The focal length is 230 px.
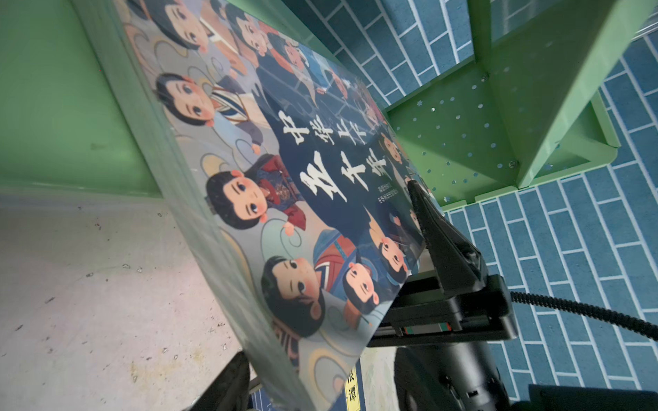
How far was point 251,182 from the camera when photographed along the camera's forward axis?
99mm

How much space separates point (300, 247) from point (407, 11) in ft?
1.646

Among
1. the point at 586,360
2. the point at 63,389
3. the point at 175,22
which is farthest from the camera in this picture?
the point at 586,360

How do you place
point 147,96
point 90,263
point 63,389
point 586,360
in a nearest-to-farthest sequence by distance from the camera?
point 147,96, point 63,389, point 90,263, point 586,360

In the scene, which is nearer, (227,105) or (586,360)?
(227,105)

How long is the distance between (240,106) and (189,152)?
0.043 metres

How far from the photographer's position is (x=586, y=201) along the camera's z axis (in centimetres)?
56.4

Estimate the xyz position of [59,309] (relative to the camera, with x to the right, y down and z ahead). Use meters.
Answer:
(-0.177, 0.063, 0.142)

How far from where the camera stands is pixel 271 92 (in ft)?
0.460

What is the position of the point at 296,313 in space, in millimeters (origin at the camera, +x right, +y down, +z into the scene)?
(-12, 36, 81)

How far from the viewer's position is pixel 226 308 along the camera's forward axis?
3.21 inches

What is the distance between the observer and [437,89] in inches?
15.87

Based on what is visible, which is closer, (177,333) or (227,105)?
(227,105)

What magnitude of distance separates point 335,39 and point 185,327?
1.616ft

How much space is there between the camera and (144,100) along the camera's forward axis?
0.084 meters

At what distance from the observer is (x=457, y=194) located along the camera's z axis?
1.243 ft

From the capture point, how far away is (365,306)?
0.337ft

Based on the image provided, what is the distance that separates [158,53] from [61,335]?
0.177 meters

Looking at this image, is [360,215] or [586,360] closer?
[360,215]

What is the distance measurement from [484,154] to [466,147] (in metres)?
0.027

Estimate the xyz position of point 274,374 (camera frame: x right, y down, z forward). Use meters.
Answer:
(-0.018, 0.053, 0.074)

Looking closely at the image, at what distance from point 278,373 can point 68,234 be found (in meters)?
0.190

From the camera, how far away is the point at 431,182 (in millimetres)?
404
